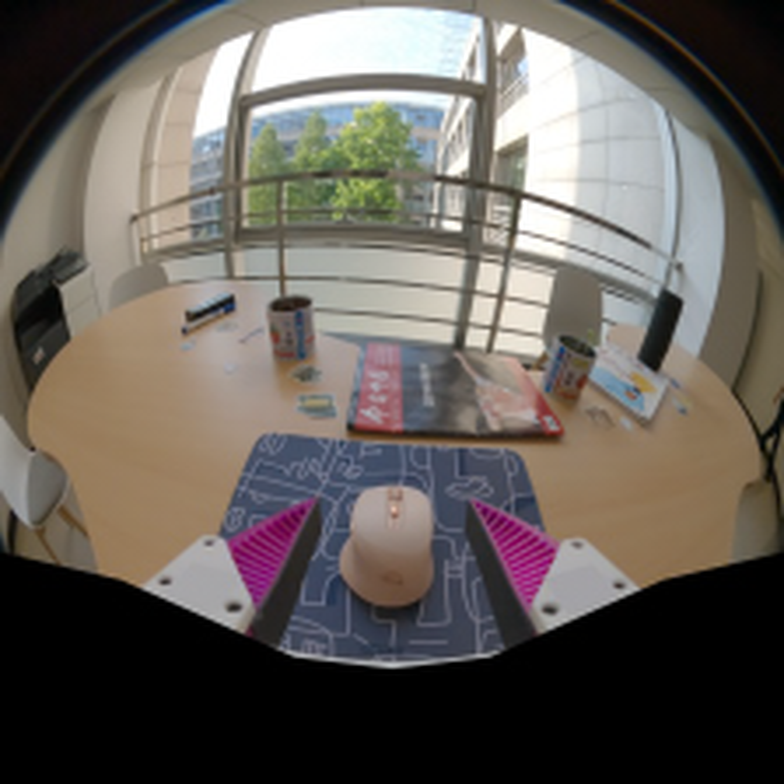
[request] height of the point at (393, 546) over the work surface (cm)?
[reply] 4.5 cm
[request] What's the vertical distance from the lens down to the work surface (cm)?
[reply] 24.7 cm
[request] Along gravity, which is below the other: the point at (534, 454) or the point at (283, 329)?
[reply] the point at (534, 454)
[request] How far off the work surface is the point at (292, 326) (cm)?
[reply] 5.9 cm
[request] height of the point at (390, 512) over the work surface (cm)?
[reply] 4.1 cm
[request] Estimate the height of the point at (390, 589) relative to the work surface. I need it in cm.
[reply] 2.7 cm
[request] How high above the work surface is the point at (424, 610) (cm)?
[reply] 0.0 cm
